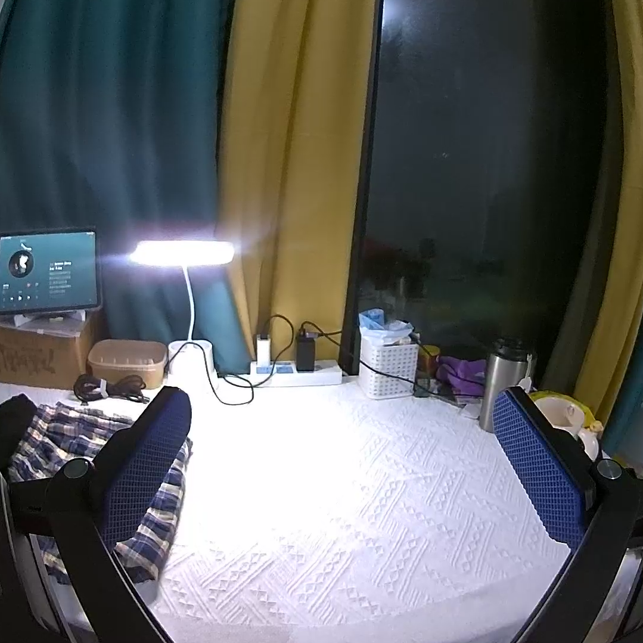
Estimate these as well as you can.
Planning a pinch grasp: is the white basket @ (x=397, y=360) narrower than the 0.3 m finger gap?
yes

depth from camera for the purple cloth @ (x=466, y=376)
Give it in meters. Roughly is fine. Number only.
0.67

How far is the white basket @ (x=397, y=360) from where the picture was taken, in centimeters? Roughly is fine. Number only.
68

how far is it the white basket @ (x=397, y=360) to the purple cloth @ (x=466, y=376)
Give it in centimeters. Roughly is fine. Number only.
14

